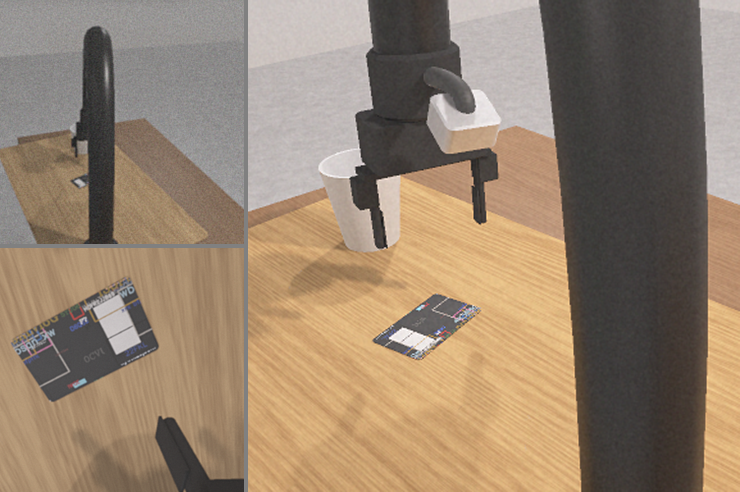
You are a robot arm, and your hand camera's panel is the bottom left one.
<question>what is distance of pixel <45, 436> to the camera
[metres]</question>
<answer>Pixel <45, 436> sits about 0.217 metres away.</answer>
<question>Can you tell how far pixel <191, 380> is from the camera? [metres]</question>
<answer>About 0.223 metres from the camera.</answer>
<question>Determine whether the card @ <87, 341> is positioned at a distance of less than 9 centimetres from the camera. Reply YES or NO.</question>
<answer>NO</answer>
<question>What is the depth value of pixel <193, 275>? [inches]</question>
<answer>Somewhere near 7.5 inches.</answer>
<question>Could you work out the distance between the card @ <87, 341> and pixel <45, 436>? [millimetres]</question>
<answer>Around 83 millimetres.</answer>
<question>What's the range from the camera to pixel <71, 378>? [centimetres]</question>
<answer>20.1 centimetres from the camera.</answer>
